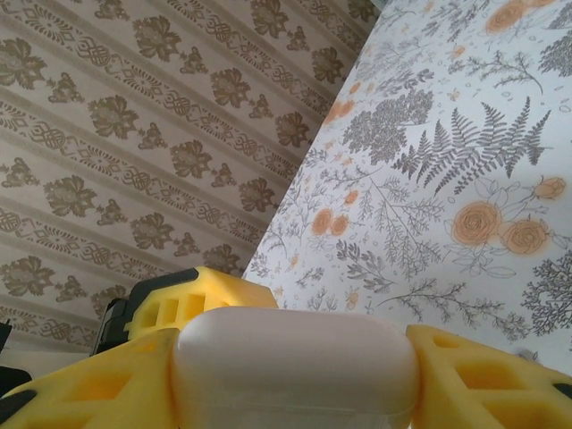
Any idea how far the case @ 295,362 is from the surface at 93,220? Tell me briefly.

Going straight from the case @ 295,362 to the surface at 93,220 covers 23.2 in.

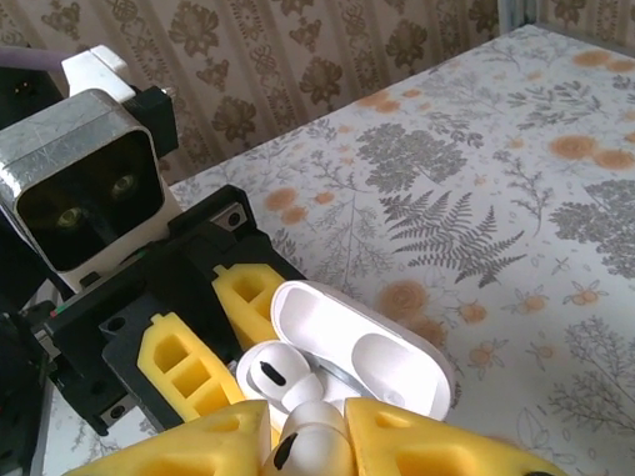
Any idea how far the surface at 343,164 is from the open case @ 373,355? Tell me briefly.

Going straight from the surface at 343,164 to the open case @ 373,355 covers 18.1 in.

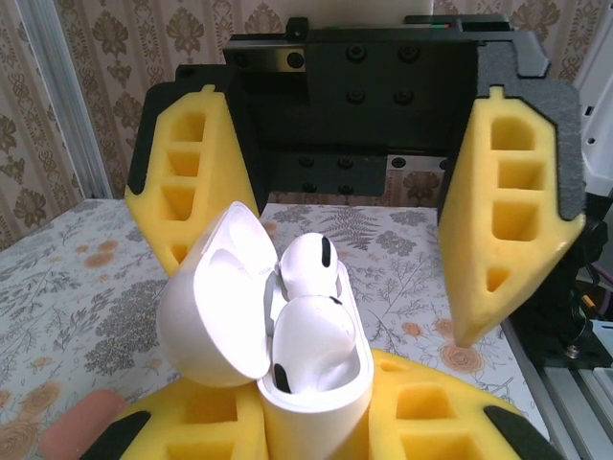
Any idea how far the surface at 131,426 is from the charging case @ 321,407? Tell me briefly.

Going straight from the surface at 131,426 to the charging case @ 321,407 covers 1.2 in.

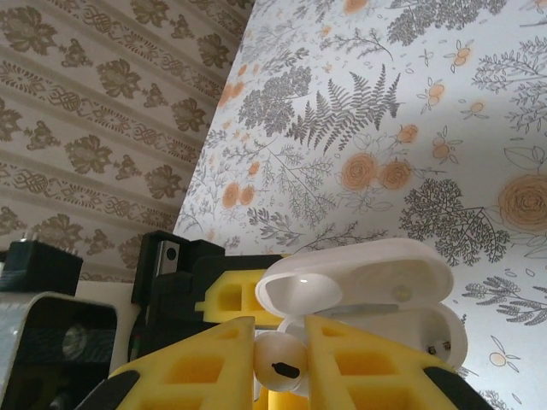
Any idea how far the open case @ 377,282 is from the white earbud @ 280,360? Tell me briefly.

Going straight from the open case @ 377,282 to the white earbud @ 280,360 covers 1.4 in.

